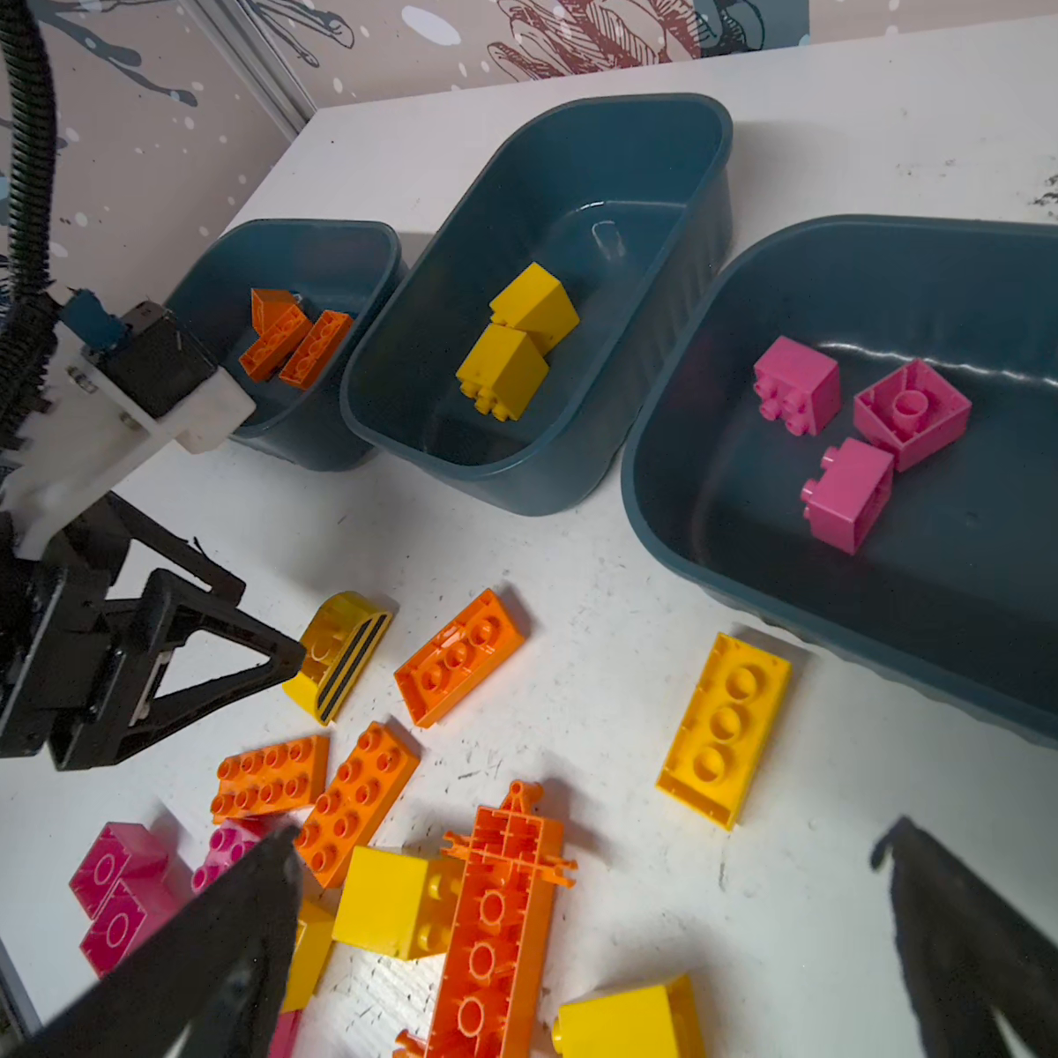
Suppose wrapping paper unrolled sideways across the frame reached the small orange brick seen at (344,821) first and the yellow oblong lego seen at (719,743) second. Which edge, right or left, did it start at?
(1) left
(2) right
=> (1)
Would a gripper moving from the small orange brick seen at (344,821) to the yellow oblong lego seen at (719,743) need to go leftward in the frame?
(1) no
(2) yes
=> (1)
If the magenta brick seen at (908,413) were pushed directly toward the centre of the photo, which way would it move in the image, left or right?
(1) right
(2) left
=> (2)
